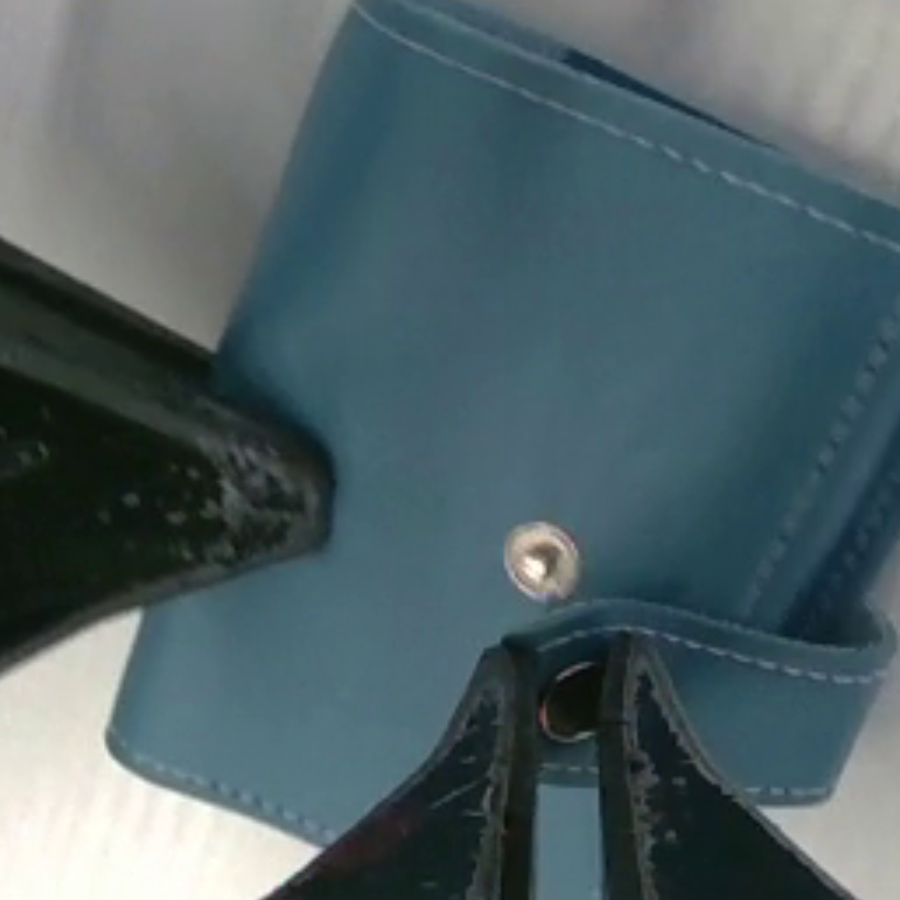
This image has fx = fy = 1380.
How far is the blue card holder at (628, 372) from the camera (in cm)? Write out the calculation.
Physical size ≈ 7.8 cm
Opposite edges: (218, 355), (863, 599)
Size in the image = √((863 − 218)² + (599 − 355)²) = 690 px
Depth = focal length × physical size ÷ size in the image = 1380 × 7.8 ÷ 690 = 15.6 cm
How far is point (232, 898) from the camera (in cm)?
20.3
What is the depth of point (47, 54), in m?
0.179
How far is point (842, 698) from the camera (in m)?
0.156
